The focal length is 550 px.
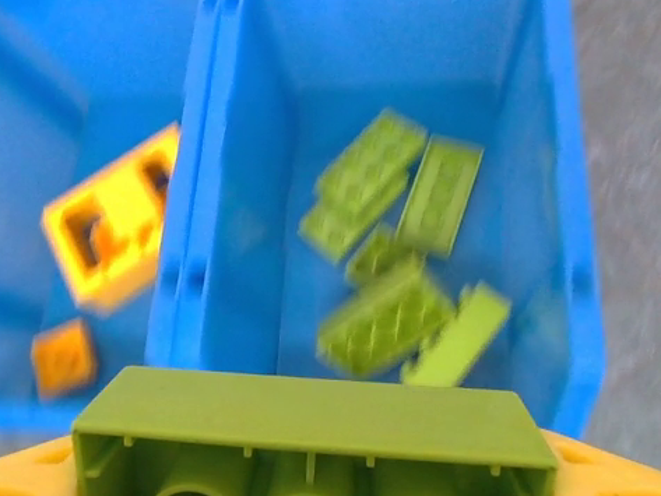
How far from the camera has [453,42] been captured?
1.023ft

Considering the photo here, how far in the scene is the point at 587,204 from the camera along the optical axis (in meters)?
0.199

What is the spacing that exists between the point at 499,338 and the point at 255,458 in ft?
0.770

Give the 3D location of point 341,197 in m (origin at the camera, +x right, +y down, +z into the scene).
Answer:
(0.006, -0.028, 0.305)

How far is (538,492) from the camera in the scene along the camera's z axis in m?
0.071

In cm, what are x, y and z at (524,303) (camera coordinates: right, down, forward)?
(8.9, 2.6, 25.3)

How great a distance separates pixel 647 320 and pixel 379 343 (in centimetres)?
14.4

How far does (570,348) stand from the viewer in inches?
7.30

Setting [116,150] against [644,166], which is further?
[116,150]

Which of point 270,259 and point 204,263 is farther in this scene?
point 270,259

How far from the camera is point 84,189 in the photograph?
317mm

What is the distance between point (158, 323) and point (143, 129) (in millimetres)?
203

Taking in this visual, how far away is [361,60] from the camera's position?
328mm

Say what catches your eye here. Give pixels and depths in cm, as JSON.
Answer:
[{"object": "lime green brick", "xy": [312, 443], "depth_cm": 6.8}]

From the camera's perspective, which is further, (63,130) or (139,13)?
(63,130)

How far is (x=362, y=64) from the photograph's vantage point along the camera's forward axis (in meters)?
0.331

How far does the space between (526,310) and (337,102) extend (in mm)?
178

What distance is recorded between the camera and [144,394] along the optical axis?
0.076 m
